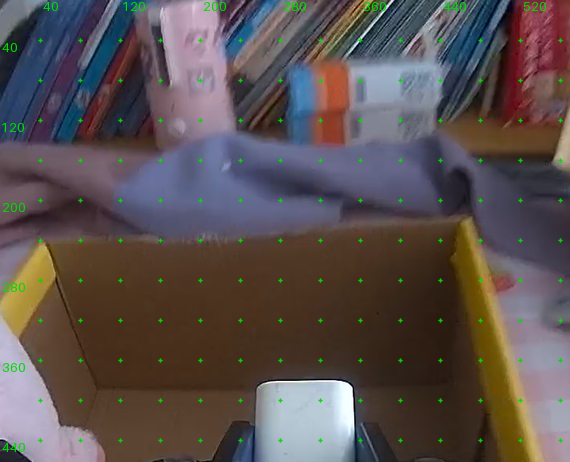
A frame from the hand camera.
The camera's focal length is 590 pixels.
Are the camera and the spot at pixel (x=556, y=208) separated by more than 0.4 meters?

yes

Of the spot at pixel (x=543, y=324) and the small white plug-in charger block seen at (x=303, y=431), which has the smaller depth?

small white plug-in charger block seen at (x=303, y=431)

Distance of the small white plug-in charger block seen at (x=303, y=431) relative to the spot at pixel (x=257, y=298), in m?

0.200

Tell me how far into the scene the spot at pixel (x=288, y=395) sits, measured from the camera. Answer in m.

0.141

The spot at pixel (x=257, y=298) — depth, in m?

0.331

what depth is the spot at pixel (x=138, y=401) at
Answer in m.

0.371

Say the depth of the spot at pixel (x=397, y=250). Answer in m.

0.310

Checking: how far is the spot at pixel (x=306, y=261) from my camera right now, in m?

0.317

